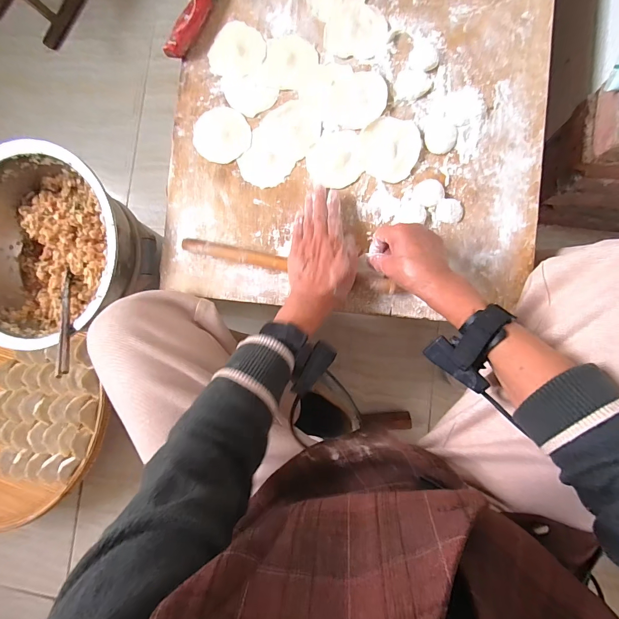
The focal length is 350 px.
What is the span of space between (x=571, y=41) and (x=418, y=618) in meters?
0.93

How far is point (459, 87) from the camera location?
47.6cm

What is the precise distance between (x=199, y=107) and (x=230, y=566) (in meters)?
0.57

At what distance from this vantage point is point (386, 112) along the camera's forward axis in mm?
488

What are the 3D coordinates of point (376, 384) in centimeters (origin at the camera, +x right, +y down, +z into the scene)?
(15.4, 17.3, 79.1)

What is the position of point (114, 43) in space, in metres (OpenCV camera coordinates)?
(-0.519, -0.707, 0.917)

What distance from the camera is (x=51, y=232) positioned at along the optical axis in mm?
553

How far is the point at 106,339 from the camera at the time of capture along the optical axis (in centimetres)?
42.1

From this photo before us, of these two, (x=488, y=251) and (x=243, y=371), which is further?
(x=488, y=251)

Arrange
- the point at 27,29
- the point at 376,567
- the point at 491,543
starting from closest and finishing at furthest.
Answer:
the point at 376,567 → the point at 491,543 → the point at 27,29

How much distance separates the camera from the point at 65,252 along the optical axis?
554 millimetres

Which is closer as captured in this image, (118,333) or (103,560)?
(103,560)

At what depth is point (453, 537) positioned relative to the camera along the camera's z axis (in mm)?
192

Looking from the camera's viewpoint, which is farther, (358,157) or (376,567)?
(358,157)

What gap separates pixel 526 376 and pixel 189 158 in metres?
0.52

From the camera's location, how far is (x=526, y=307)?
15.55 inches

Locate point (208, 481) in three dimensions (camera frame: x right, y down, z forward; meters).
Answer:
(-0.078, 0.132, 0.265)

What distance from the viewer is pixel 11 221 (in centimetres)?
58.5

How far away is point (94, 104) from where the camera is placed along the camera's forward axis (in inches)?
35.94

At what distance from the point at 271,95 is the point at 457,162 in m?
0.28

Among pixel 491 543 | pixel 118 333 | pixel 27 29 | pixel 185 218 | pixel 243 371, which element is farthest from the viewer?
pixel 27 29

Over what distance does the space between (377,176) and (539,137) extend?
0.712 ft

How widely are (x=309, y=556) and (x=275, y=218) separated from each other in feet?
1.33
